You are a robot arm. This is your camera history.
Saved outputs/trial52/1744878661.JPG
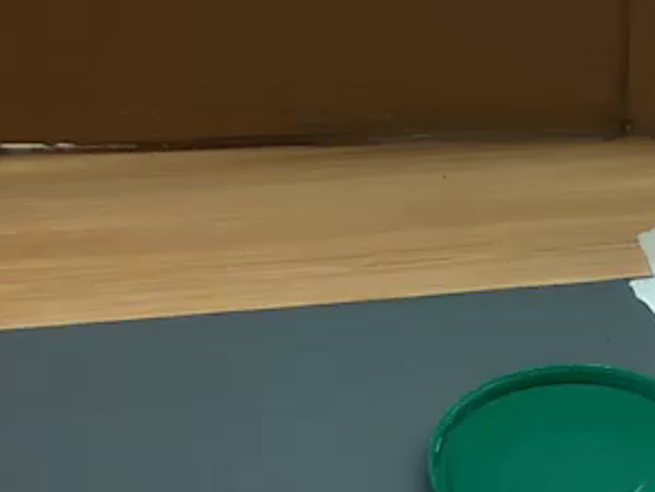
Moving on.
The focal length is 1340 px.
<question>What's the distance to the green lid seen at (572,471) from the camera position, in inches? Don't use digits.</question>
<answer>Fifteen inches.</answer>
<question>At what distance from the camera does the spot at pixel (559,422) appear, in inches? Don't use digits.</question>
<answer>Sixteen inches.</answer>
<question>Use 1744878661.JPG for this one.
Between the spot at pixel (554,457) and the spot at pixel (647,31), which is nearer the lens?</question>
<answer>The spot at pixel (554,457).</answer>
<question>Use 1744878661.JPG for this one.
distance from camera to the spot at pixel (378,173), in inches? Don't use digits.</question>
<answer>Twenty-three inches.</answer>
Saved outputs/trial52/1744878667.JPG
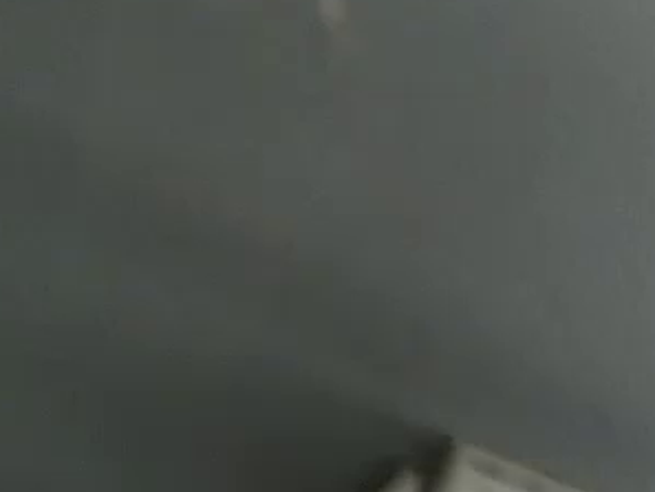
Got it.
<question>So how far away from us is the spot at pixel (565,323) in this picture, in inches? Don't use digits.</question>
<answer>Four inches.</answer>
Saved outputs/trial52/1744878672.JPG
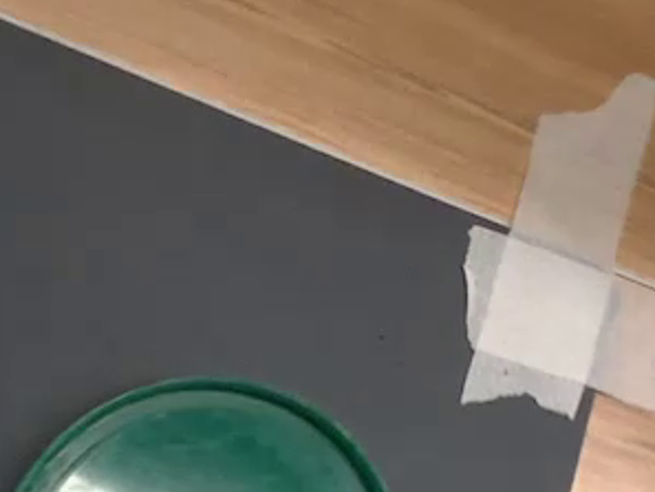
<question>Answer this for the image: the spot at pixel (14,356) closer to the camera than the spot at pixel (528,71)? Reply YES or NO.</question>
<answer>YES.</answer>
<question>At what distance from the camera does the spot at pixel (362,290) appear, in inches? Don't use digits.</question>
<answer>Thirteen inches.</answer>
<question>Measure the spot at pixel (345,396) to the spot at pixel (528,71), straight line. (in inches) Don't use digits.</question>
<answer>Four inches.</answer>
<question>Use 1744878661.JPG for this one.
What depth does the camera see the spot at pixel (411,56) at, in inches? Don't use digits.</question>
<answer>Twenty-three inches.</answer>
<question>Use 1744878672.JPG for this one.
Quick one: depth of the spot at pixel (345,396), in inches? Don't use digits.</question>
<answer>Twelve inches.</answer>
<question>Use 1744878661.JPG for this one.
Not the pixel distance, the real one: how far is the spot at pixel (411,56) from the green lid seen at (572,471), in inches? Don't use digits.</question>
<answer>Ten inches.</answer>
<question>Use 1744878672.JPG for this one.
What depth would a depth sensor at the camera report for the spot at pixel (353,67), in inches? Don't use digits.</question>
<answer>Thirteen inches.</answer>
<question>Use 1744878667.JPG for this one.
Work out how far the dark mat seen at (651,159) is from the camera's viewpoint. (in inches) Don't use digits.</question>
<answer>Four inches.</answer>
